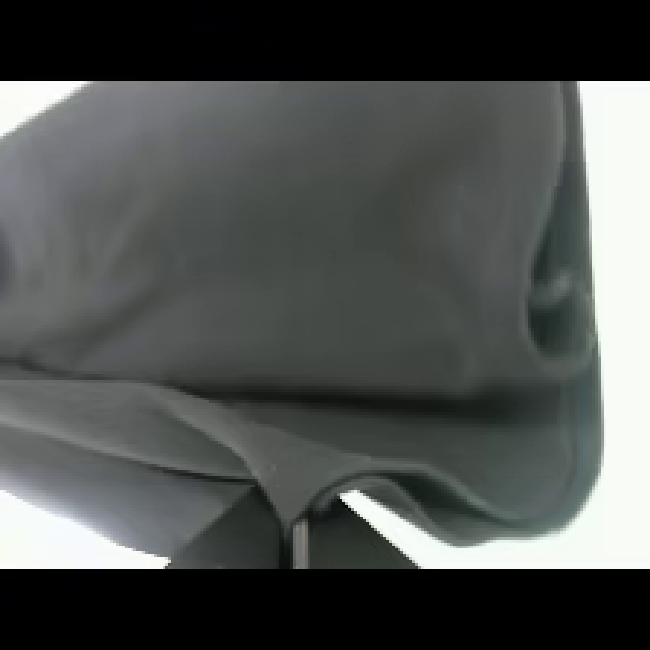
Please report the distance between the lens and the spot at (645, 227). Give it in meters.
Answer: approx. 0.191 meters
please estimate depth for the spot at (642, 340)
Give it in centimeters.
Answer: approx. 19.9 centimeters
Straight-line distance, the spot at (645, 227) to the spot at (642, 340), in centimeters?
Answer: approx. 3.3 centimeters
